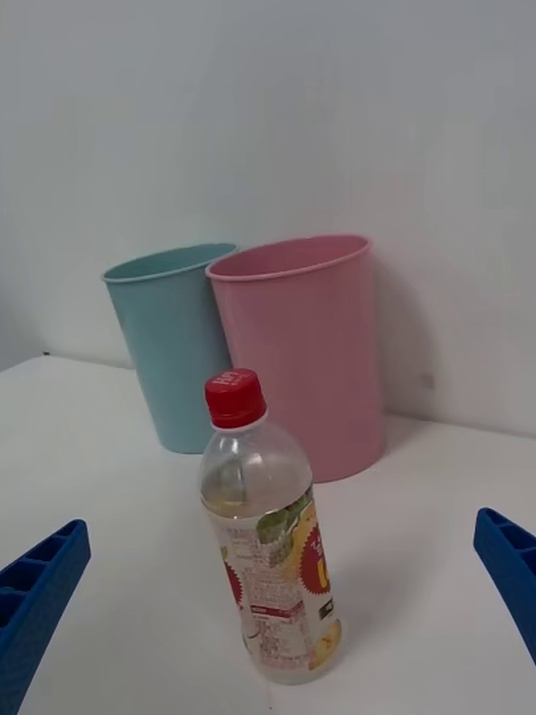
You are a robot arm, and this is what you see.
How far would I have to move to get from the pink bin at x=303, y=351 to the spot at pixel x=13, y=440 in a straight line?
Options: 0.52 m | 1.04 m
0.52 m
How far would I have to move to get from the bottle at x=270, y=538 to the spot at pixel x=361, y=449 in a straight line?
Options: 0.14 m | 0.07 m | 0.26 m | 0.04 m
0.26 m
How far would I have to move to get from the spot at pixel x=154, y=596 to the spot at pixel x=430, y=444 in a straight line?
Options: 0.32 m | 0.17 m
0.32 m
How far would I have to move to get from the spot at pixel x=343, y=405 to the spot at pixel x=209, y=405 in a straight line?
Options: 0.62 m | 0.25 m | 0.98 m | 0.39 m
0.25 m
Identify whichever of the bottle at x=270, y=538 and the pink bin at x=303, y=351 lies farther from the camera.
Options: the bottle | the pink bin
the pink bin
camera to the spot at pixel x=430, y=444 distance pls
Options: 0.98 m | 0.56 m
0.56 m
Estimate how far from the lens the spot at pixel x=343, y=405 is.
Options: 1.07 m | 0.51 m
0.51 m
